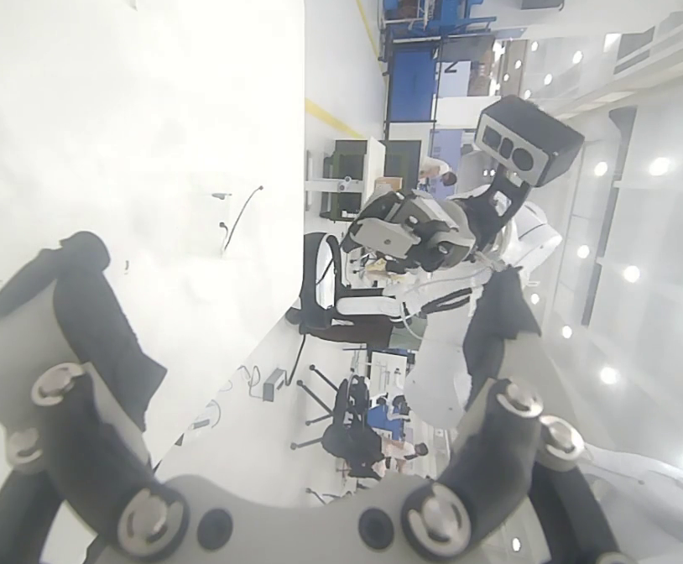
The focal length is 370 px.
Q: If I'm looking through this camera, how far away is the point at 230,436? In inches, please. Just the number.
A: 80.8
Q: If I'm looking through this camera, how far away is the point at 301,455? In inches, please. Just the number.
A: 136.2
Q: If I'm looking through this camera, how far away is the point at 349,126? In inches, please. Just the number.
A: 153.8
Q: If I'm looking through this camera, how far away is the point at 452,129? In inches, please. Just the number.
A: 225.1
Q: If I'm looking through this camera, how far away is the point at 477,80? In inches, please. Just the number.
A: 223.2
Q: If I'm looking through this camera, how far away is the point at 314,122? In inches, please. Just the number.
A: 113.3
